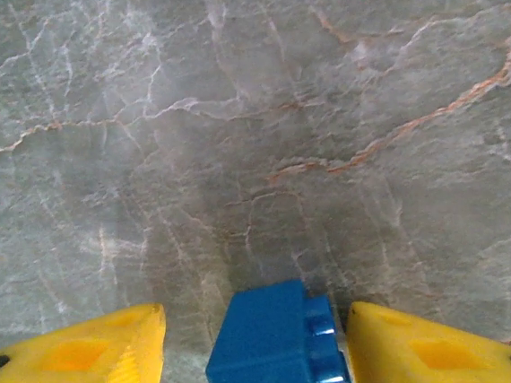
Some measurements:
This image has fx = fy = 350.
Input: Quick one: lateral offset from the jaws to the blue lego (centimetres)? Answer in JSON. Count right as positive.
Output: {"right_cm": 0.4}
